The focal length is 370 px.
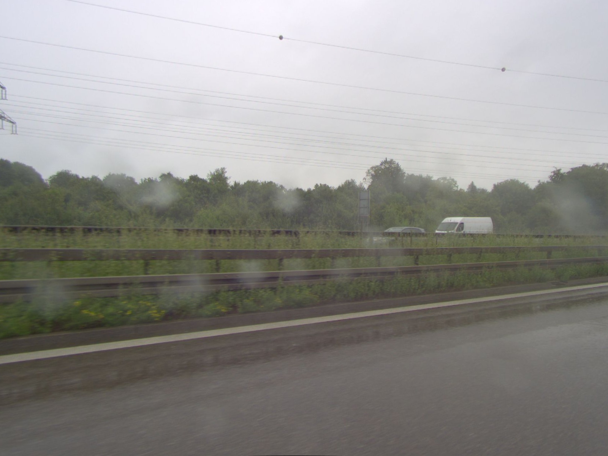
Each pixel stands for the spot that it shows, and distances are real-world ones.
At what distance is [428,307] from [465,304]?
1.51 meters

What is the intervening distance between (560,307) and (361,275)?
9.25 metres

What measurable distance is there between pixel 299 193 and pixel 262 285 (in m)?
54.0

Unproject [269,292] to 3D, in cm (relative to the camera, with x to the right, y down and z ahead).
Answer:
(-65, 115, 697)

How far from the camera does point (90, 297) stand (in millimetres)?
5603

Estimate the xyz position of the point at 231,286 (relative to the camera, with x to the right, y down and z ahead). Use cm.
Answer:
(-131, 102, 673)

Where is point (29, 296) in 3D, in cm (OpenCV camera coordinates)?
(-382, 92, 513)

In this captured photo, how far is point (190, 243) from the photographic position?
660cm

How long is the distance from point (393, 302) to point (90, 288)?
6193 millimetres

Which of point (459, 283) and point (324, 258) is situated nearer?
point (324, 258)

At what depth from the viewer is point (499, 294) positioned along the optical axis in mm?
9107

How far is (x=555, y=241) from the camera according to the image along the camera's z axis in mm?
14286

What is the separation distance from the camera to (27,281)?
517 cm

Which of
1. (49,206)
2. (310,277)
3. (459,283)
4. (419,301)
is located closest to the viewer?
(310,277)

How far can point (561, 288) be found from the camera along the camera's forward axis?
1282 centimetres

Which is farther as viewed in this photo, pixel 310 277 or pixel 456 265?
pixel 456 265

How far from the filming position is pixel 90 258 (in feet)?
19.2

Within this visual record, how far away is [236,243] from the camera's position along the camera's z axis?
8.49 meters

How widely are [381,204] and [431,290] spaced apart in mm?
63771

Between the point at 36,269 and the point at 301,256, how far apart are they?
5.09 m

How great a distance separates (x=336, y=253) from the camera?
27.1 feet

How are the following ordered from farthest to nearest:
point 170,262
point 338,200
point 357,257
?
point 338,200
point 357,257
point 170,262

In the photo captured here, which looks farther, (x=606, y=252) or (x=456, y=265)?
(x=606, y=252)
